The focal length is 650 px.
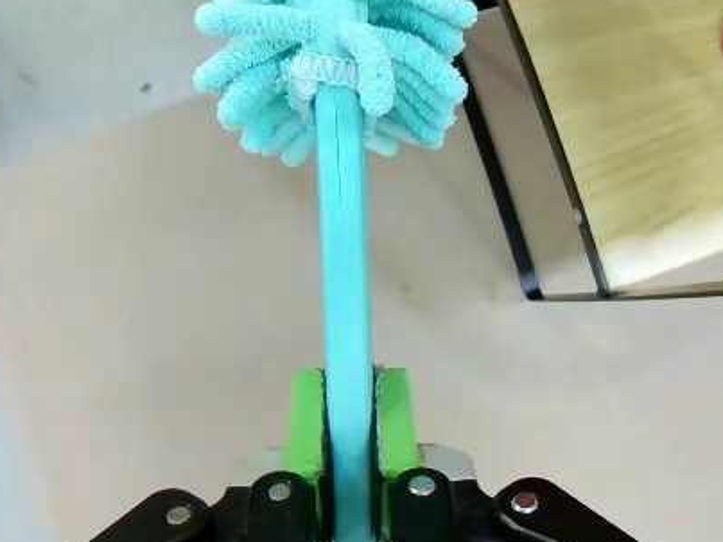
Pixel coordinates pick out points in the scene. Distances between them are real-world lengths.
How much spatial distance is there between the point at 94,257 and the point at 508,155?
0.302 m

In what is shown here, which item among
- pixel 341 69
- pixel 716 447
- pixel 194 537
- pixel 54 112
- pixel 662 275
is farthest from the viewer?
pixel 54 112

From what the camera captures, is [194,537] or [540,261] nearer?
[194,537]

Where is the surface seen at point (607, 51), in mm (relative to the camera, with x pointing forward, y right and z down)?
(273, 114, -99)

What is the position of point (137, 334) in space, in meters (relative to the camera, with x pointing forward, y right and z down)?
(0.439, -0.157, 0.046)

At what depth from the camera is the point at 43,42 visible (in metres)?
1.401

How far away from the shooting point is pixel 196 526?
0.098m

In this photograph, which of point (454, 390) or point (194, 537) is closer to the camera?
point (194, 537)

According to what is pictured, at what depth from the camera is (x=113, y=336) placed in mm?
440

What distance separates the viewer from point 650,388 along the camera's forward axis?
16.63 inches

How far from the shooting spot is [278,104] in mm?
138

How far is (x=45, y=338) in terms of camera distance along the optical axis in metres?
0.442

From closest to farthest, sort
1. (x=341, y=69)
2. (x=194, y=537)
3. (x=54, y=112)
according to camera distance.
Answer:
(x=194, y=537) < (x=341, y=69) < (x=54, y=112)

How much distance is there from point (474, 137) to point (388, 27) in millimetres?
317

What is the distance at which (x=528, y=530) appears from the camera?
96 millimetres

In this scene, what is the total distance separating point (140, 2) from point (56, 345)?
3.984 ft

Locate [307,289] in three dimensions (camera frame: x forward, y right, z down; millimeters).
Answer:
(436, -36, 13)

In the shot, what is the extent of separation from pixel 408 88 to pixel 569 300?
12.44 inches

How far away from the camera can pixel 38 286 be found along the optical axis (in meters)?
0.445

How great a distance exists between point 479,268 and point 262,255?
14.6cm

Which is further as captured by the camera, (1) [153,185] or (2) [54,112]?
(2) [54,112]

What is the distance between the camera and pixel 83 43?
139.7 cm

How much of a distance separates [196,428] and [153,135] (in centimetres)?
21.0
